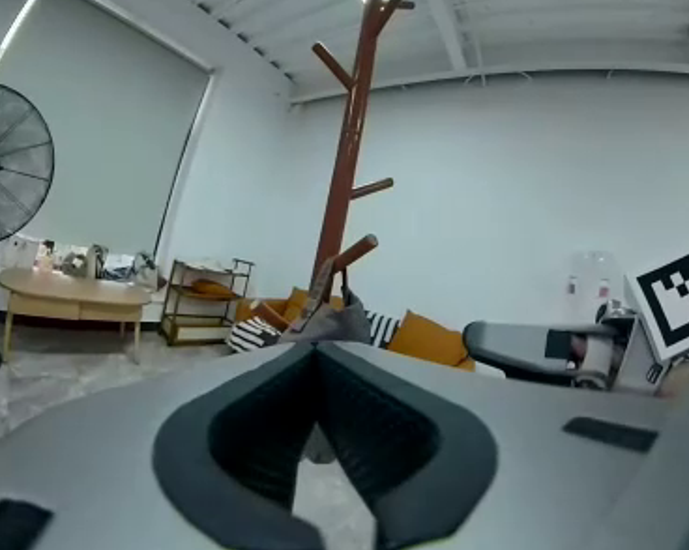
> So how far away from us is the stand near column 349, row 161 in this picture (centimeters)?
38.6 cm
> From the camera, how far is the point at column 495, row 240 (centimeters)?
188.6 cm
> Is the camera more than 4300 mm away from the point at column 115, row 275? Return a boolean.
false
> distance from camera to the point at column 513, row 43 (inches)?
62.0 in
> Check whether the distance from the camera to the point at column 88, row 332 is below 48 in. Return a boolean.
false
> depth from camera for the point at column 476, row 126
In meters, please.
1.940 m
